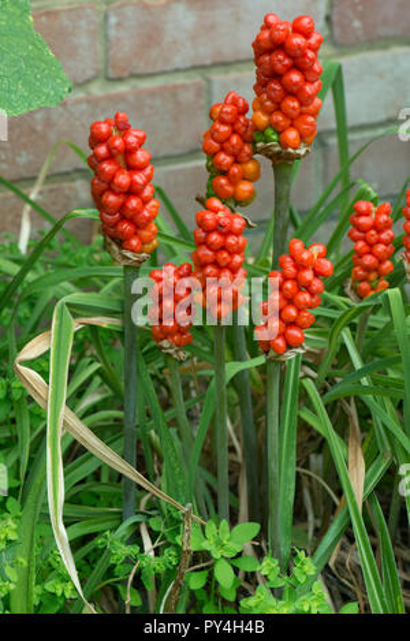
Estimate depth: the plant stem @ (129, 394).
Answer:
Along the camera's viewing axis, the plant stem @ (129, 394) is 93.8 cm out.
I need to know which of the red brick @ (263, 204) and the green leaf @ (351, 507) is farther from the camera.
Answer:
Of the red brick @ (263, 204) and the green leaf @ (351, 507), the more remote from the camera is the red brick.
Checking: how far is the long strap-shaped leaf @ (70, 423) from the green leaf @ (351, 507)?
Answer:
In the real scene, the long strap-shaped leaf @ (70, 423) and the green leaf @ (351, 507) are separated by 19.2 cm, point to point.
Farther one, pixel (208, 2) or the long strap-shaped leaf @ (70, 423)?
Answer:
Of pixel (208, 2) and the long strap-shaped leaf @ (70, 423), the more distant from the viewpoint is pixel (208, 2).
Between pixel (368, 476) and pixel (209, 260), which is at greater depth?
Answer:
Of pixel (368, 476) and pixel (209, 260), the more remote from the camera is pixel (368, 476).
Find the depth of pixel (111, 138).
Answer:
The camera is separated from pixel (111, 138) by 85.6 cm.
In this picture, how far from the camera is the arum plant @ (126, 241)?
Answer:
Relative to the camera, the arum plant @ (126, 241) sits at a depth of 87.9 cm.
